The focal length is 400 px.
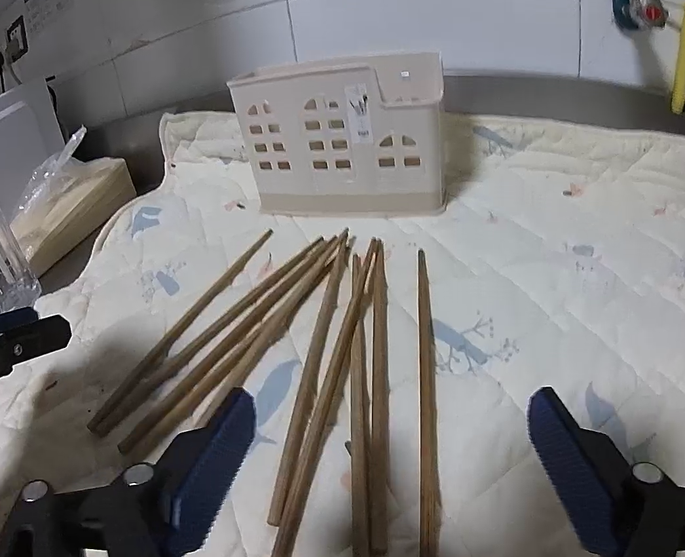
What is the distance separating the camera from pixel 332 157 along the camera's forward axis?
0.35m

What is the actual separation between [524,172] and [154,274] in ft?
1.28

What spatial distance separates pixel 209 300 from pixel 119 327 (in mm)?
87

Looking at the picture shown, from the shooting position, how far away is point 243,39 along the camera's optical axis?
17.45 inches

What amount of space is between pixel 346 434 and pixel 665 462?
17.0cm

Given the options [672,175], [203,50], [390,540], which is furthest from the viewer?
[203,50]

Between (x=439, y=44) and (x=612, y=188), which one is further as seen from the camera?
(x=439, y=44)

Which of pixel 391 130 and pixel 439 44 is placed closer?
pixel 391 130

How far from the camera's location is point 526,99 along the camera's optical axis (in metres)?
0.36

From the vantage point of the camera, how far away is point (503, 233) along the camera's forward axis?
1.054 ft

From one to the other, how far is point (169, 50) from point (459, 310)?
529 millimetres

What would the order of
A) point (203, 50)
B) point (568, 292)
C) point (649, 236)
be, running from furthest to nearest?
point (203, 50), point (649, 236), point (568, 292)

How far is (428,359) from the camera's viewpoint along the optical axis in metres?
0.23

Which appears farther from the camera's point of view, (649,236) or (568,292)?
(649,236)

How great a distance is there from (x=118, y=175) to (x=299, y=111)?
0.37 meters

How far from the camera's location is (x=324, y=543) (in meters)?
0.15

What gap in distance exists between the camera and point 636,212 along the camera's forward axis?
31.6 centimetres

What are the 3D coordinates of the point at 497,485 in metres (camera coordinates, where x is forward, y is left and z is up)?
(0.158, -0.069, -0.096)

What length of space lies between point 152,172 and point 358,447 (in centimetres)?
57.0

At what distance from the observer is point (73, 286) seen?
36.5cm

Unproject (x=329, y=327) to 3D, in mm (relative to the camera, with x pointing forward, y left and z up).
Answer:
(264, 9, -32)

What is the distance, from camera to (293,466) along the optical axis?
18.4 centimetres

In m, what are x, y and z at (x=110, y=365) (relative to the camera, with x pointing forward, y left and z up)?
(0.268, 0.180, -0.065)
